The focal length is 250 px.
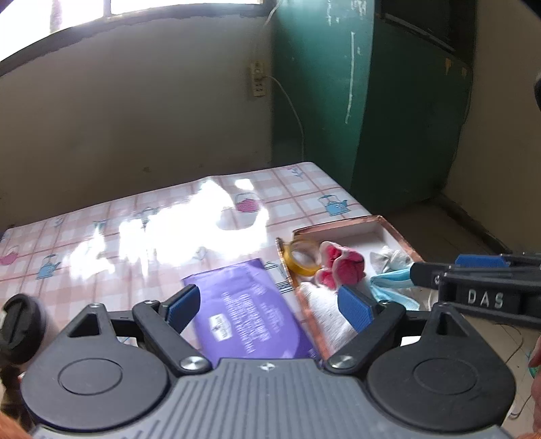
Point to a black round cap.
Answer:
(20, 324)

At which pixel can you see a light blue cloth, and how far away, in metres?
(389, 287), 0.307 metres

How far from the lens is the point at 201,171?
1133 millimetres

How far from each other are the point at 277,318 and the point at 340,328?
74 millimetres

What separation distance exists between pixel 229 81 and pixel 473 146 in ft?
3.902

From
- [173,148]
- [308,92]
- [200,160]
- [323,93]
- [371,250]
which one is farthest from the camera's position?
[200,160]

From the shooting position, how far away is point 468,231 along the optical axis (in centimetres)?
107.7

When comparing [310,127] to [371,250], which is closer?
[371,250]

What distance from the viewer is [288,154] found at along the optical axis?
1099 mm

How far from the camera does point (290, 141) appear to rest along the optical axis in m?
1.040

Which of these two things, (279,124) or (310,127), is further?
(279,124)

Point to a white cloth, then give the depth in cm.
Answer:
(325, 304), 27.2 cm

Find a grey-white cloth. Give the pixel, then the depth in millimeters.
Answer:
(389, 258), 329 millimeters

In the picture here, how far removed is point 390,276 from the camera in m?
0.302

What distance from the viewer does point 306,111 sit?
86.3 cm

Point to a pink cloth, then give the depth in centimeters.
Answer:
(342,267), 30.6 centimeters

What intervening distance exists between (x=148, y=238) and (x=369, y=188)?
2.369ft

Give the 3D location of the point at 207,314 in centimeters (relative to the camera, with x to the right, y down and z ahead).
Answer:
(-5.9, 7.6, 22.2)

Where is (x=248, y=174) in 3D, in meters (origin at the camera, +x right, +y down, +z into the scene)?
(-0.051, -0.132, 0.566)

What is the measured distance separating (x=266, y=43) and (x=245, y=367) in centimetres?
118.4

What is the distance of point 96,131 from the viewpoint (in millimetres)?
774

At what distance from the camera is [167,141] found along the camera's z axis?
967 mm

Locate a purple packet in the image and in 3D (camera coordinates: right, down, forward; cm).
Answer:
[247,321], at (-2.1, 8.1, 22.0)
